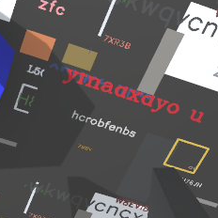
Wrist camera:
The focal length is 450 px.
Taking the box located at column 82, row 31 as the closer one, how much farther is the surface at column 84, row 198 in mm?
~30 millimeters
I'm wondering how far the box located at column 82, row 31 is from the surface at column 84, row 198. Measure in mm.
~57 millimeters
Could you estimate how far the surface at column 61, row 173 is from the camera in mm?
~141 millimeters
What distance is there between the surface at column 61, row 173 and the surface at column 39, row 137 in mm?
~15 millimeters
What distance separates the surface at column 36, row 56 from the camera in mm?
~120 millimeters
